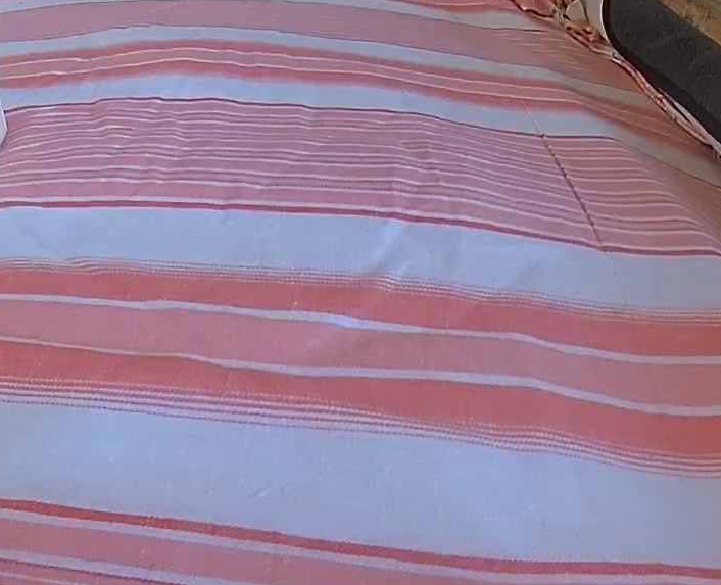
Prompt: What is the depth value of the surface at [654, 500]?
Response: 0.132 metres

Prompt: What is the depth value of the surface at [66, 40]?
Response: 0.317 metres

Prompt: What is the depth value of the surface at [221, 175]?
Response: 0.207 metres

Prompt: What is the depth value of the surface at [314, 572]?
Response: 0.109 metres

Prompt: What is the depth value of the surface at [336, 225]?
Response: 0.190 metres

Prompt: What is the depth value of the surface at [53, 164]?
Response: 0.206 metres

